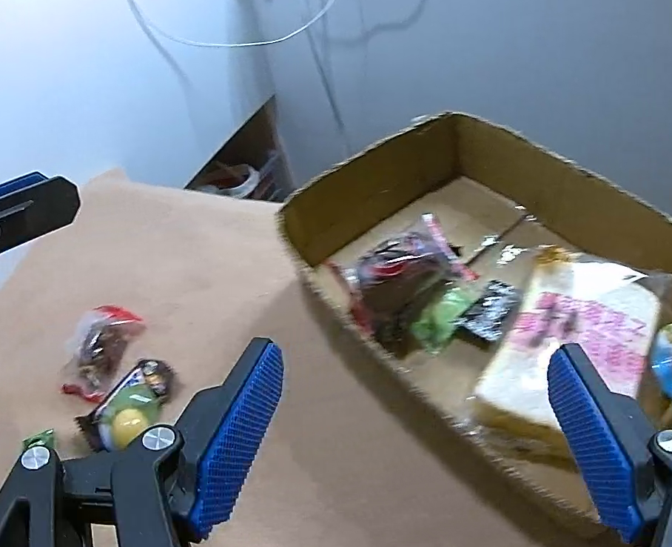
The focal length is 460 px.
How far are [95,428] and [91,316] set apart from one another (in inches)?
3.65

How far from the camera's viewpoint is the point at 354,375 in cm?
27.5

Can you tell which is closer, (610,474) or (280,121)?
(610,474)

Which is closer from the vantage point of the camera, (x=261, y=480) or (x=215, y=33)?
(x=261, y=480)

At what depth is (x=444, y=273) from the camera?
26.0cm

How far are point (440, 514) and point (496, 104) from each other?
60.4cm

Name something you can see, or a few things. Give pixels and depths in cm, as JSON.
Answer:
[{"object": "cardboard box", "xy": [616, 199], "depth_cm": 24.1}]

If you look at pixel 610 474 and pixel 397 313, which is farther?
pixel 397 313

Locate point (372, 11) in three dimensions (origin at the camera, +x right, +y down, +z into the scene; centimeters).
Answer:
(4.4, -39.4, 60.8)

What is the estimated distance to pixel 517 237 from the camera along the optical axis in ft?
1.010

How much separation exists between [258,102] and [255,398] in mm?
775

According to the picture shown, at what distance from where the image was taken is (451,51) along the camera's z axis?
0.603m

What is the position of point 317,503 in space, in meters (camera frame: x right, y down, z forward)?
(-0.014, 0.126, 0.229)

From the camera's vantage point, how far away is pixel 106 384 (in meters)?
0.303

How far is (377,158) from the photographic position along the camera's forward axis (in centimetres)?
31.6

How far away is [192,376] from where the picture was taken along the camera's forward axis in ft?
0.976

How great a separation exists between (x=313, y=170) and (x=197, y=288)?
2.045 ft

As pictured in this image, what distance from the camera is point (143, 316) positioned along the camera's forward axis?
0.342 meters
